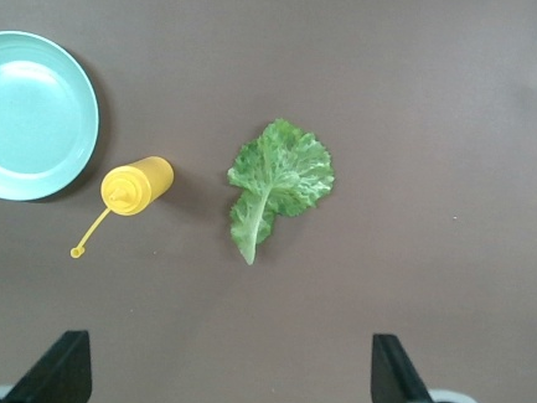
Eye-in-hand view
<question>Suppose the yellow squeeze bottle near (133, 186) moved straight down the image without any sideways drift. Would it end up in the left half of the frame?</question>
<answer>yes</answer>
<question>With the photo rotated by two full turns, is the green lettuce leaf to the right or left of the yellow squeeze bottle near (133, 186)?</question>
<answer>right</answer>
